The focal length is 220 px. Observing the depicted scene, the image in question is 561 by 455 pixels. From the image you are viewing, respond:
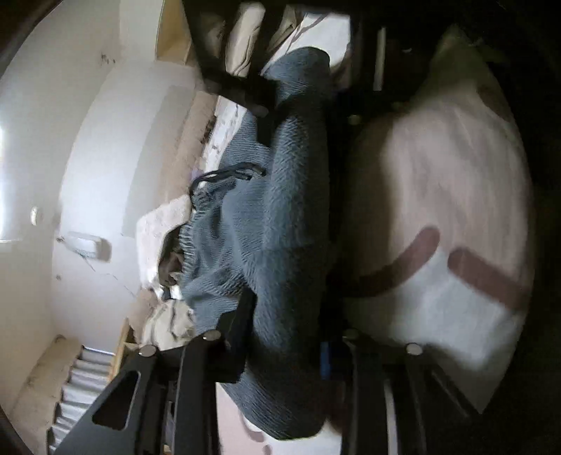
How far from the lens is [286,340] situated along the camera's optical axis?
7.8 centimetres

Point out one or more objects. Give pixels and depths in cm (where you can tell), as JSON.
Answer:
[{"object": "black drawstring", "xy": [228, 173]}, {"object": "white wall", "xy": [105, 140], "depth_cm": 99.9}, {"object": "pale pink sheet", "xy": [438, 193], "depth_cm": 6.9}, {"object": "grey-blue ribbed garment", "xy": [288, 210], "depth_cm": 8.7}]

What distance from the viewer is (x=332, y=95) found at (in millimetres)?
96

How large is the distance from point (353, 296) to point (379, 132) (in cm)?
8.9

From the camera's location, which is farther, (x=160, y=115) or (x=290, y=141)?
(x=160, y=115)

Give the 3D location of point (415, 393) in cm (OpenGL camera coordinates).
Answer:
(4.3, -4.8, -4.4)

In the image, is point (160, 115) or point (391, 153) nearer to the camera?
point (391, 153)

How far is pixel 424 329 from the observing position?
0.215 feet

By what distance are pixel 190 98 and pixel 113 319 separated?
1.584 metres

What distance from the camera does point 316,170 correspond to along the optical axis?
90 mm

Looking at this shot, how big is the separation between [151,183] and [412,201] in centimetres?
145.6

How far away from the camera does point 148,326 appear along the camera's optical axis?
635 millimetres

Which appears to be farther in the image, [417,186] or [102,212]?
[102,212]

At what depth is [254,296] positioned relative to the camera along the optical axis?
103 millimetres

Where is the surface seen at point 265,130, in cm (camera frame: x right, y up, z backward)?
(-0.6, 5.8, -10.4)

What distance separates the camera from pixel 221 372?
65 mm

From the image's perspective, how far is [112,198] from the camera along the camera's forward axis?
1.070 m

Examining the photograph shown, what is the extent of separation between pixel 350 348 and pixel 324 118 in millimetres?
106
